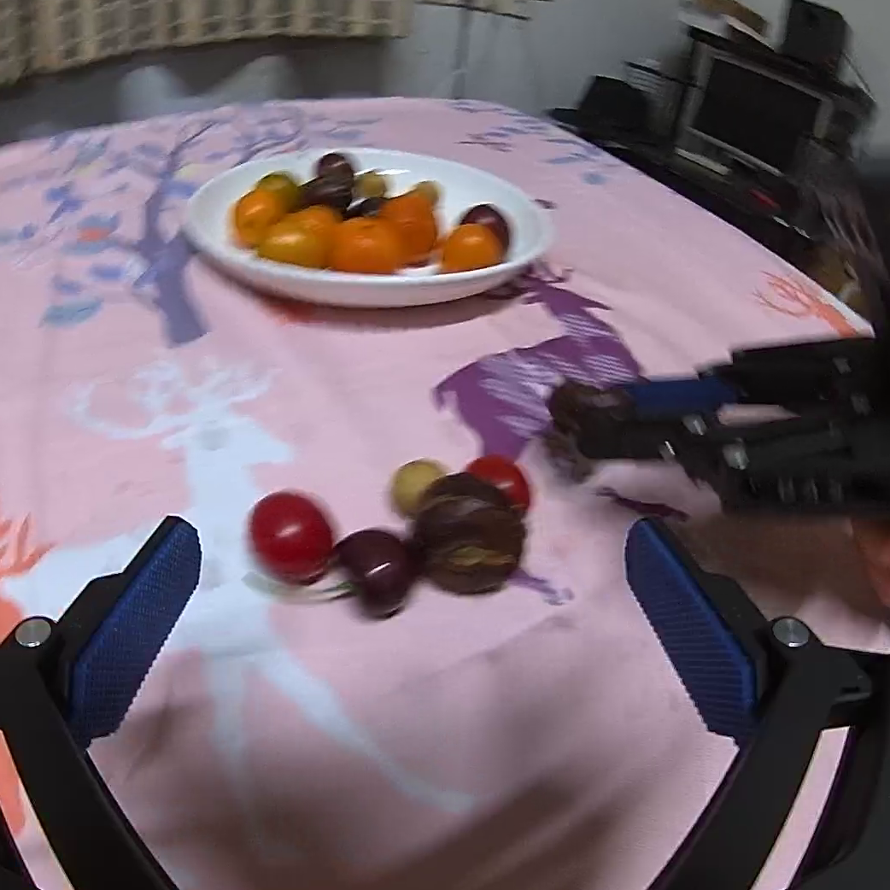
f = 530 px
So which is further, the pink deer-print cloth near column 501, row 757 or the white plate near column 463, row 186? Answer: white plate
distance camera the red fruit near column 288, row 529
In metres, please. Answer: 0.161
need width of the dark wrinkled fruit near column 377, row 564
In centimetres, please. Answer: 2.1
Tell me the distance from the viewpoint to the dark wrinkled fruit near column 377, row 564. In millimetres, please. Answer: 156
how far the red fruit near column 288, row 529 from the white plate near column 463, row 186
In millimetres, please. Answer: 352
